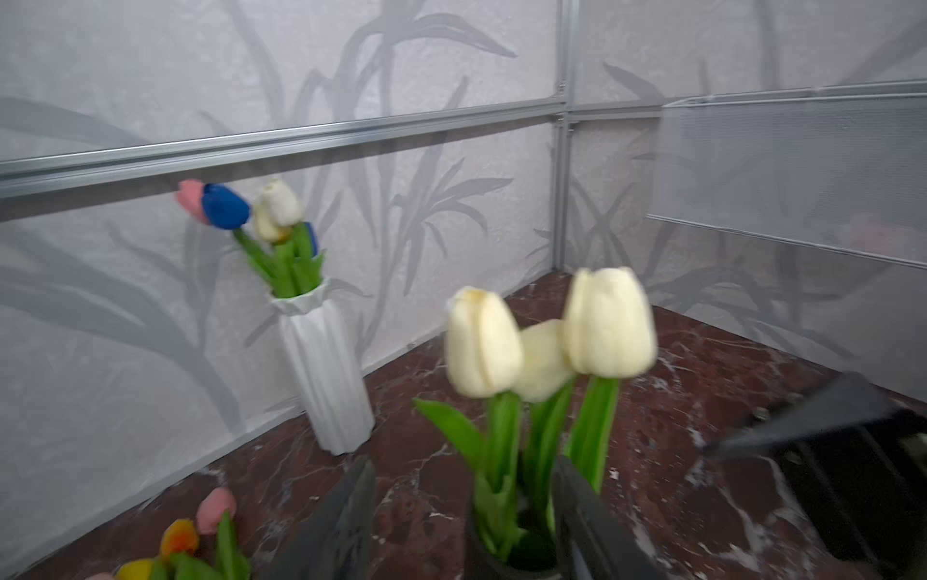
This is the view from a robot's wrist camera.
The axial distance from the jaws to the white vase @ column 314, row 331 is 26 cm.
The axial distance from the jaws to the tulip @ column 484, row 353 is 5 cm.
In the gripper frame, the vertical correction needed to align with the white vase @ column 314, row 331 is 13 cm down.
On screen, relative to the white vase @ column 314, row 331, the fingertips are lower.
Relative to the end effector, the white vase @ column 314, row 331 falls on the left.
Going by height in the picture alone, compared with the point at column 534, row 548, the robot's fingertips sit higher.
